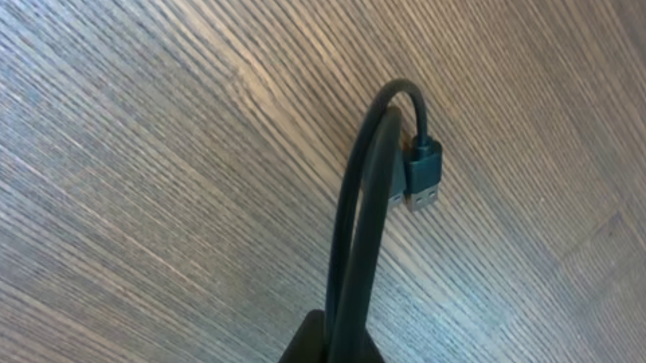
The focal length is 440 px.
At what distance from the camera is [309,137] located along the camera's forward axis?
15.6 centimetres

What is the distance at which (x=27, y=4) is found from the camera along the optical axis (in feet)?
0.408

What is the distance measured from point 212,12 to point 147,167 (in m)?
0.054

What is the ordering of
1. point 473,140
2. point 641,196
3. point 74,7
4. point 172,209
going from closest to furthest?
1. point 74,7
2. point 172,209
3. point 473,140
4. point 641,196

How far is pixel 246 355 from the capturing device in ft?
0.572

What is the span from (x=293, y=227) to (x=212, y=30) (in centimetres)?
7.4

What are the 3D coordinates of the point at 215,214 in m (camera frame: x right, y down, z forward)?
(-0.038, 0.012, 0.155)

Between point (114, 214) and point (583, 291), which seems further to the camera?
point (583, 291)

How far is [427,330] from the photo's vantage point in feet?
0.641

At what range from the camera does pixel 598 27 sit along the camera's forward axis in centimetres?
17.5

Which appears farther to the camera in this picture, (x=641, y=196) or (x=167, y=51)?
(x=641, y=196)

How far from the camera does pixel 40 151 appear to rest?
13.6 cm

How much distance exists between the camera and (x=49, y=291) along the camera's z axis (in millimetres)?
148

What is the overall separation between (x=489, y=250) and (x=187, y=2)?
0.511ft

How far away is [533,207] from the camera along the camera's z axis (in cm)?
19.2

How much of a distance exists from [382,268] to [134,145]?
10.4cm

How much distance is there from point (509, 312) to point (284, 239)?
4.69 inches

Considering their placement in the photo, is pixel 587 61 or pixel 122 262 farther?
pixel 587 61

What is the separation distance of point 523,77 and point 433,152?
51 millimetres

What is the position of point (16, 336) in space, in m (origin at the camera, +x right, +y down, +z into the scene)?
(-0.103, 0.052, 0.149)

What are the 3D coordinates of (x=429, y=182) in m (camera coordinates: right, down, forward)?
(0.041, 0.000, 0.167)

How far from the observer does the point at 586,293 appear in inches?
8.52

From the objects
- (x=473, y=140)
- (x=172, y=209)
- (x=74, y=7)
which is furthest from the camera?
(x=473, y=140)
